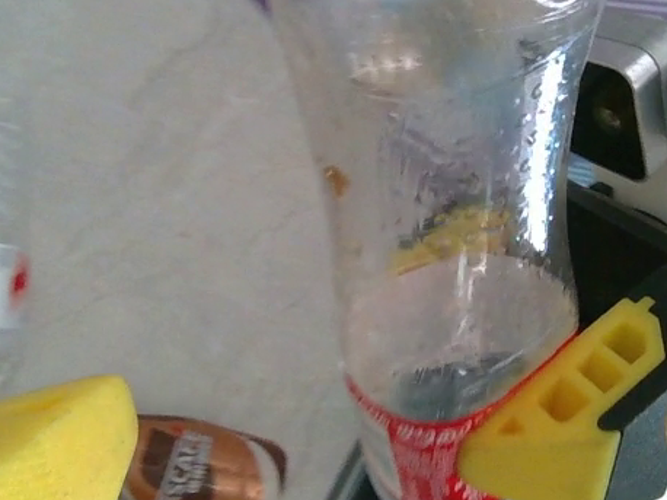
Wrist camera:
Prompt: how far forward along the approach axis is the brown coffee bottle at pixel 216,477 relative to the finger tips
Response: approx. 16.5 centimetres

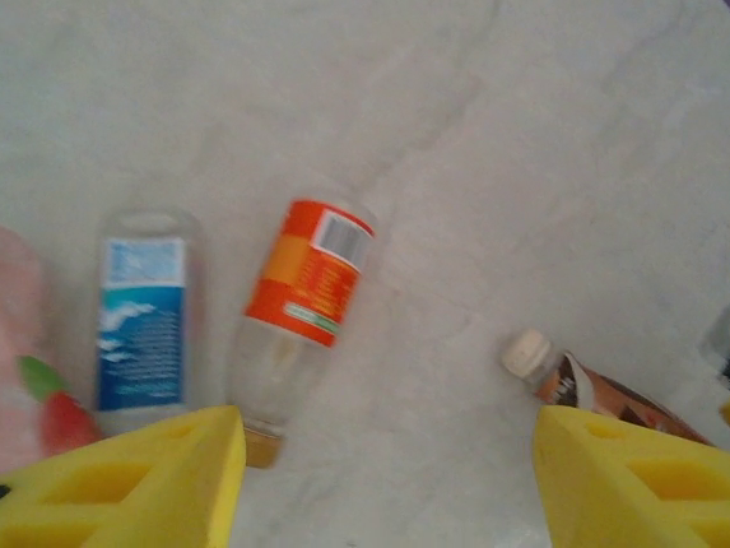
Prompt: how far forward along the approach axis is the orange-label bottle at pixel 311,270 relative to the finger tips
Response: approx. 17.9 centimetres

